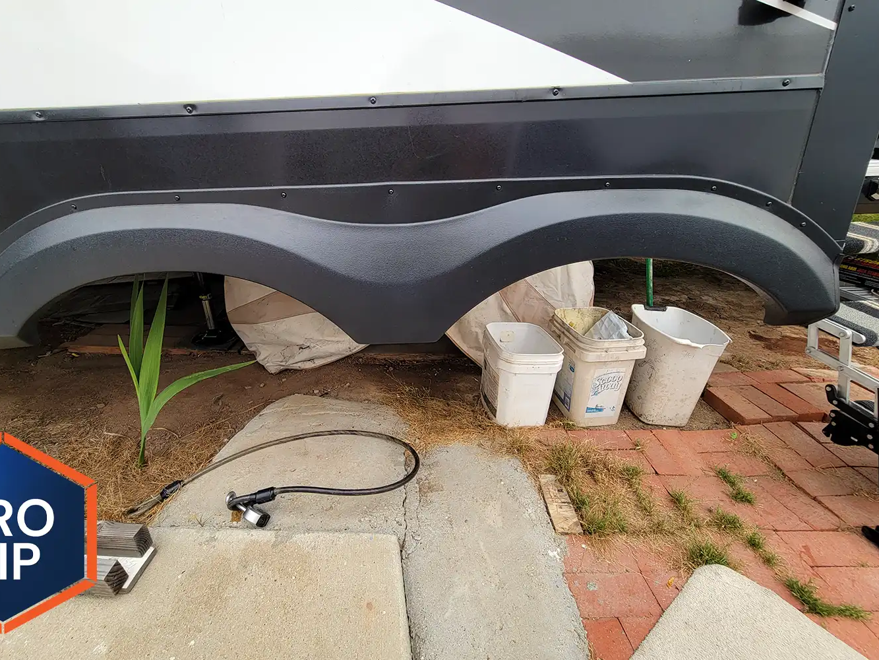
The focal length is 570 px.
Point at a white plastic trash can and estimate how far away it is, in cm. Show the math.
Pixel: (672, 363)
Opposite edges: (658, 424), (686, 310)
Size in pixels = √((686 − 658)² + (424 − 310)²) = 117 px
Actual size ≈ 35.6 cm
Distance from the camera = focal length × actual size ÷ size in pixels = 570 × 35.6 ÷ 117 = 173.4 cm
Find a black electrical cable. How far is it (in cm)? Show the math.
Pixel: (282, 490)
Opposite edges: (126, 511), (417, 455)
Size in pixels = √((417 − 126)² + (511 − 455)²) = 296 px
Actual size ≈ 69.7 cm
Distance from the camera = focal length × actual size ÷ size in pixels = 570 × 69.7 ÷ 296 = 134.2 cm
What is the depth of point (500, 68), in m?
1.08
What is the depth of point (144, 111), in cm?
109.2
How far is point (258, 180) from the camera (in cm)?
113.7
